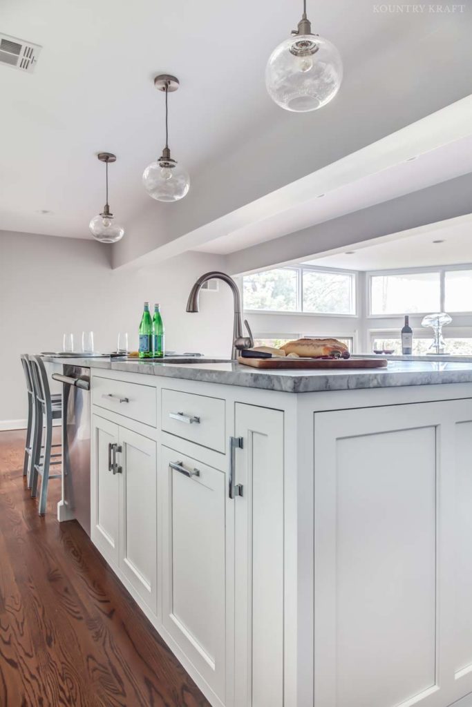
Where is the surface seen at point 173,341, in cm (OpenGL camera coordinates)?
(-95, 18, -714)

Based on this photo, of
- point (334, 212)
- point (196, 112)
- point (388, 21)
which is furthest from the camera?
point (334, 212)

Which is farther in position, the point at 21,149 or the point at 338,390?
the point at 21,149

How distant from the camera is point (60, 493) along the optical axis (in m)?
3.20

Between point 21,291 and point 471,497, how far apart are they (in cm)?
607

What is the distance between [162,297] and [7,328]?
2164 millimetres

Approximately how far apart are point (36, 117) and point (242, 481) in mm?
3204

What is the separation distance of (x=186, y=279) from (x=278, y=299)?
5.42 ft

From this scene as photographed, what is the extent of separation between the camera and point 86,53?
2562 millimetres

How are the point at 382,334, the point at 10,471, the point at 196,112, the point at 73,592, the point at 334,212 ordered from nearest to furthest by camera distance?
1. the point at 73,592
2. the point at 196,112
3. the point at 10,471
4. the point at 334,212
5. the point at 382,334

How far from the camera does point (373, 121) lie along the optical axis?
2588 mm

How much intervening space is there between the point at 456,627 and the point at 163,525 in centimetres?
84

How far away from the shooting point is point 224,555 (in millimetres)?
1145

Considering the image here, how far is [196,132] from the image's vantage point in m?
3.50

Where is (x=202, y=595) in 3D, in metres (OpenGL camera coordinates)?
(-0.09, -0.64, -1.24)

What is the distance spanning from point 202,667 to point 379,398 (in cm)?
88

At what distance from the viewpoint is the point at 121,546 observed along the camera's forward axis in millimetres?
1838

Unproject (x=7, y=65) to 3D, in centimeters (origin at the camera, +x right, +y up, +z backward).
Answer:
(-129, 163, -265)

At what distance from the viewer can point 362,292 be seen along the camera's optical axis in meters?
8.94

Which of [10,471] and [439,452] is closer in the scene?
[439,452]

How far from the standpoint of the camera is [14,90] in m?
2.91

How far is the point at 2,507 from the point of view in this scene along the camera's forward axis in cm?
290

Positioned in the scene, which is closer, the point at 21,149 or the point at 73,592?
the point at 73,592
